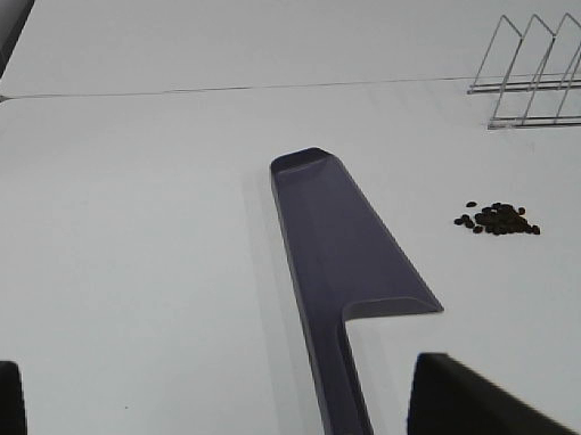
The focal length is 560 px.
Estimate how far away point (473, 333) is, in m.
0.45
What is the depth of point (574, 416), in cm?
40.0
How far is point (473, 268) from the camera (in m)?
0.49
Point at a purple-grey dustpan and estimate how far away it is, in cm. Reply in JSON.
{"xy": [342, 244], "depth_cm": 51.1}
